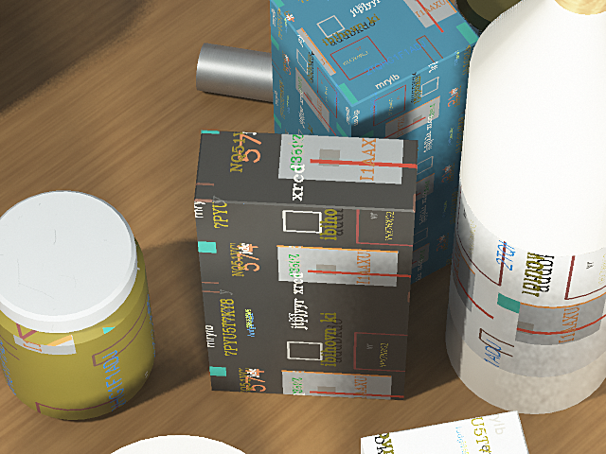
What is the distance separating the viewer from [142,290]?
1.086 meters

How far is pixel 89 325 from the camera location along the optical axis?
3.497 ft

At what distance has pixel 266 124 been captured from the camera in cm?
123.7

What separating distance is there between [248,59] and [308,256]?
226mm

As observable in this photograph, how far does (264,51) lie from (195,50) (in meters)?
0.039

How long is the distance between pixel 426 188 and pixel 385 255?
91 mm

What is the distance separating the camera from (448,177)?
1111 mm

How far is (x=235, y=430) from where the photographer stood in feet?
3.732

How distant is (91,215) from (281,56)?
0.395 ft

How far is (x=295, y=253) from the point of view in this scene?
102.8 cm

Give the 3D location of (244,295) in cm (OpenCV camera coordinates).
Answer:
(-2.8, 3.2, 106.4)

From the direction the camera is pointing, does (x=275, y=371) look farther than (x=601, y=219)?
Yes

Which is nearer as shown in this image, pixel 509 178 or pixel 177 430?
pixel 509 178

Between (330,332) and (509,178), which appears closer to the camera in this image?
(509,178)

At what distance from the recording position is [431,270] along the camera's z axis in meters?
1.181

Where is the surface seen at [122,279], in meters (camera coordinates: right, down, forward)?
(-0.085, 0.025, 1.065)

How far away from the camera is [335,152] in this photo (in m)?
1.009

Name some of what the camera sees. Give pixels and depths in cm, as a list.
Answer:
- box (306,262): 103.5 cm
